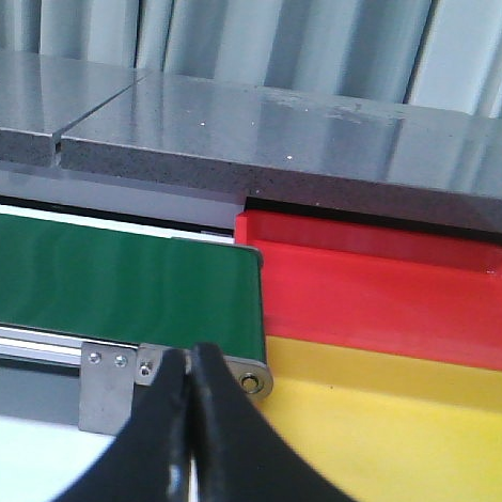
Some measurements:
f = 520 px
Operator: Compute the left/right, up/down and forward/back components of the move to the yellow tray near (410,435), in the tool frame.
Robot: 14.9 cm to the right, 17.8 cm down, 19.6 cm forward
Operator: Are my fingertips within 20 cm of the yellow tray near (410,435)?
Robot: no
